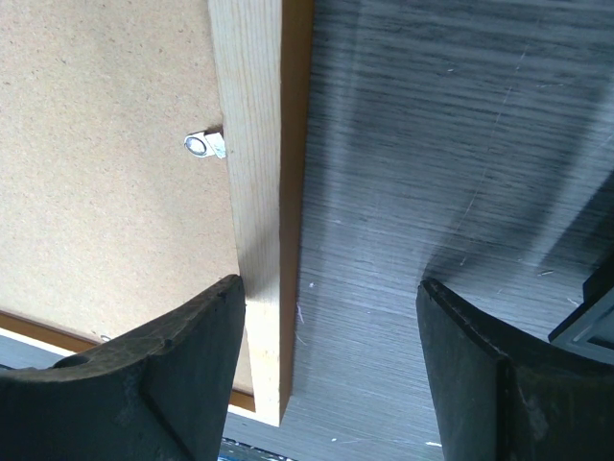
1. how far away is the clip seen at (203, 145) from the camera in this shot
Its depth is about 119mm.
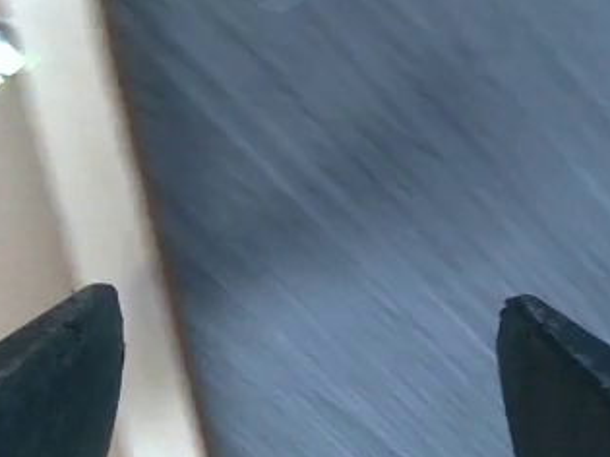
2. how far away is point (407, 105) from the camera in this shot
Its depth is about 170mm.
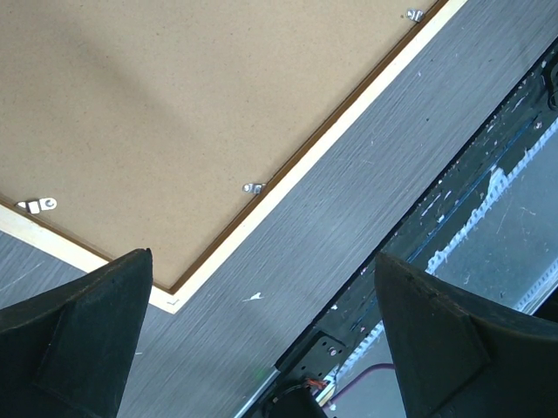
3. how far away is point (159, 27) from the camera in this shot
Its depth is about 227mm.
